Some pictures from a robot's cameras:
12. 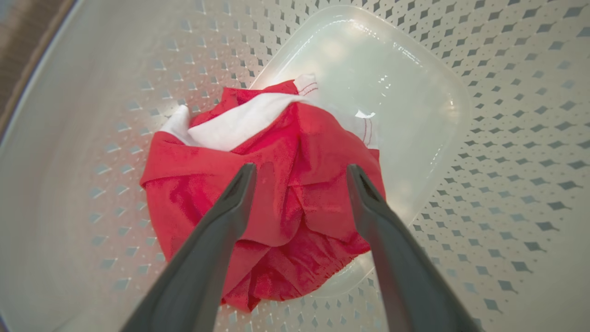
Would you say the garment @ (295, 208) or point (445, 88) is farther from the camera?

point (445, 88)

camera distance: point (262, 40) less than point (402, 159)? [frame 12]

yes

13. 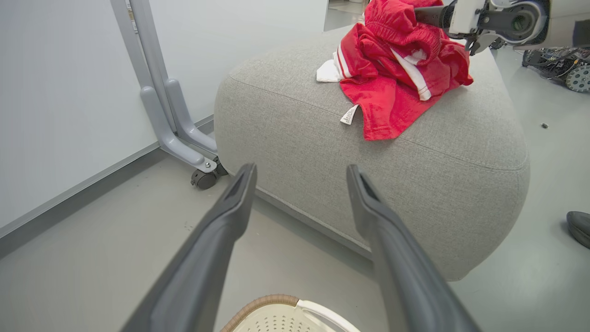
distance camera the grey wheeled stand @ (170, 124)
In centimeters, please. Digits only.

65.8

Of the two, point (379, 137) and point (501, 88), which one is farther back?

point (501, 88)

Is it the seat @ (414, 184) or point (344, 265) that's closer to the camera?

seat @ (414, 184)

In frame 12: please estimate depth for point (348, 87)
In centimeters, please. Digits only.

22.2

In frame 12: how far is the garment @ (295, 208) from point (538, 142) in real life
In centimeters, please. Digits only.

17.6

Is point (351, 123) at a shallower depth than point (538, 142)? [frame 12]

no

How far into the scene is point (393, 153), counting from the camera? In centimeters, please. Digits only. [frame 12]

22.3

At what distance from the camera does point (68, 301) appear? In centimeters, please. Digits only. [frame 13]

39.3

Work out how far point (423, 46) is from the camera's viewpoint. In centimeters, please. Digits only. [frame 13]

29.6

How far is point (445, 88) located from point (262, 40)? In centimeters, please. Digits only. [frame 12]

17.5

